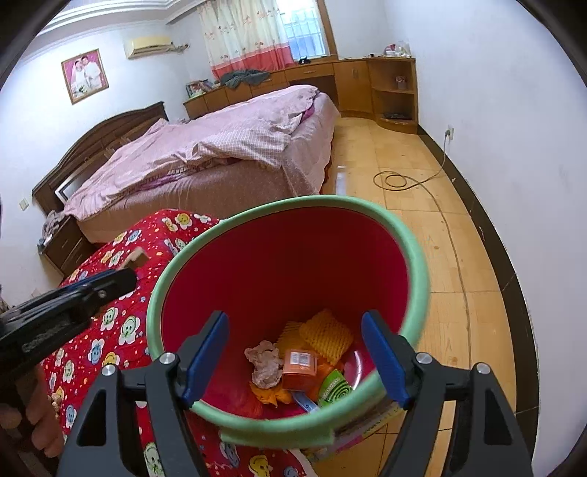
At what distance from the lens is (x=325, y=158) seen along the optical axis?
4.062 ft

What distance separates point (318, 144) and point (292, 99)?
0.43 m

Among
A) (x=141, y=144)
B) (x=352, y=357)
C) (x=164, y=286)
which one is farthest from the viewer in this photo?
(x=141, y=144)

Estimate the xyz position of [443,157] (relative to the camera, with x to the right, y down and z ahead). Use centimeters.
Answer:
(104.6, -68.1, 121.4)

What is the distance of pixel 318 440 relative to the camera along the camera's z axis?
100mm

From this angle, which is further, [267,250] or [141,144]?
[141,144]

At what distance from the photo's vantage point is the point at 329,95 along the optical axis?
2.33 metres

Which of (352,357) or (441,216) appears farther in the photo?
(441,216)

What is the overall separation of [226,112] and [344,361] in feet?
6.53

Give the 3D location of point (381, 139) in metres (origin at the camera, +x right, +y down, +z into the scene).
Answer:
(0.800, -1.051, 1.758)

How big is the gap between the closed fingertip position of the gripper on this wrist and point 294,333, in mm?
245

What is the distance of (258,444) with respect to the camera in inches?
4.07

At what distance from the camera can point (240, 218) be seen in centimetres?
26.7

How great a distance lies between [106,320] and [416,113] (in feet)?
8.08

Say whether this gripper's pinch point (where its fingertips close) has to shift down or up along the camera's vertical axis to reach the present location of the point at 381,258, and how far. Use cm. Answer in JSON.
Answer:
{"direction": "up", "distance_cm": 3.3}

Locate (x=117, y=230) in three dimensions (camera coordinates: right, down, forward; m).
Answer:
(-1.115, -0.154, 1.096)

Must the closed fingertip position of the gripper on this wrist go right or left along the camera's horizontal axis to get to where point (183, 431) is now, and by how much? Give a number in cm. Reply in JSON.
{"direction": "left", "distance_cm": 3.1}

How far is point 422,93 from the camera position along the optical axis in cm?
133.9

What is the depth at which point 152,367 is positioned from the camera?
64 millimetres

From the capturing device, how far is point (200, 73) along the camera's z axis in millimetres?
2502

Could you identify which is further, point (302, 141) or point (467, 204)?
point (467, 204)

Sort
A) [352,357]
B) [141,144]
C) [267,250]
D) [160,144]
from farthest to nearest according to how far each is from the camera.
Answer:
[141,144] > [160,144] > [352,357] > [267,250]

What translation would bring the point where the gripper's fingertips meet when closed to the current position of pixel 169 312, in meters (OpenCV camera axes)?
(-0.123, 0.020, 0.063)

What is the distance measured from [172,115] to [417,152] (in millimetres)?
3199

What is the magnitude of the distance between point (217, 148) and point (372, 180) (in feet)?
3.25

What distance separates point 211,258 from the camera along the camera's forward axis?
0.26 meters

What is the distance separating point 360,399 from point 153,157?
160.2 centimetres
